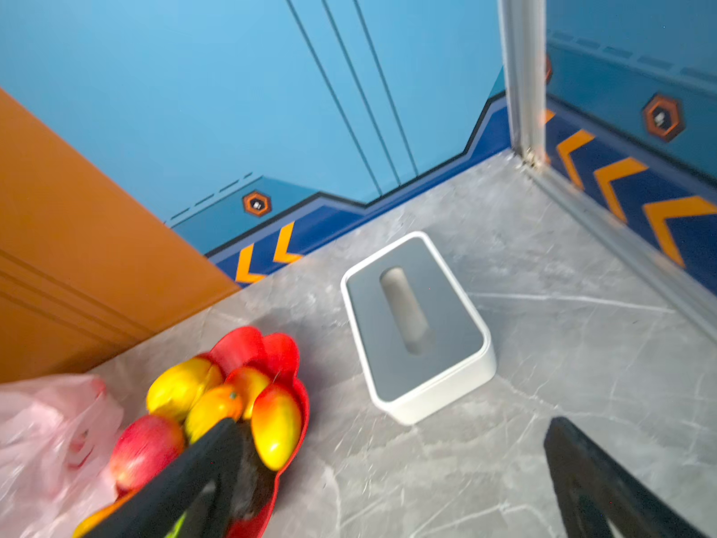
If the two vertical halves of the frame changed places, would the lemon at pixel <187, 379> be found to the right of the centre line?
Yes.
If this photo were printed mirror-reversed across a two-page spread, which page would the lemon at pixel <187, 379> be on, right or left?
Right.
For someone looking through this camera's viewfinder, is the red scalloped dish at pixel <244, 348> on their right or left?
Left.
